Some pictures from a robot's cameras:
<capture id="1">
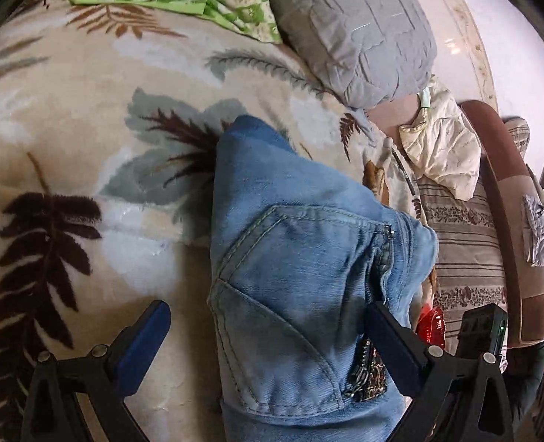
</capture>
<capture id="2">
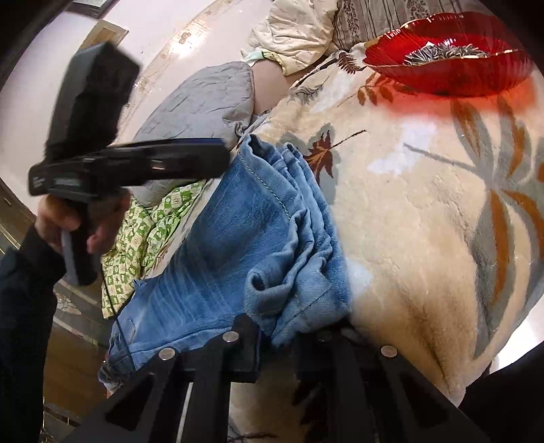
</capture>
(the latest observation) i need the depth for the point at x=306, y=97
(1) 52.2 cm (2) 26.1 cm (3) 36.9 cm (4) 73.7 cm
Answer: 3
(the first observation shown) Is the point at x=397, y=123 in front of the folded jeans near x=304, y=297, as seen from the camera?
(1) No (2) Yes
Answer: 1
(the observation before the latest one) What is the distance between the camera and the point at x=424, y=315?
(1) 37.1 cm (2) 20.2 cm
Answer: 1
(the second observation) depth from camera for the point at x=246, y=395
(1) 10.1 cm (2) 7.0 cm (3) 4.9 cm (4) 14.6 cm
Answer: 1
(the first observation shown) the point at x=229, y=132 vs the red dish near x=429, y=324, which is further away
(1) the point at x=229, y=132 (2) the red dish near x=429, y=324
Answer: 2
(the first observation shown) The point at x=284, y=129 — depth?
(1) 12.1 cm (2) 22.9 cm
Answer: 2
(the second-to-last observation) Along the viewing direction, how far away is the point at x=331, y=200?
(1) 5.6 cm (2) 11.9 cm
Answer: 2
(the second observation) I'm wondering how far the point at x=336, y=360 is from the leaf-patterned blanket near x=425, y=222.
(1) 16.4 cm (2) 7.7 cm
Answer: 2
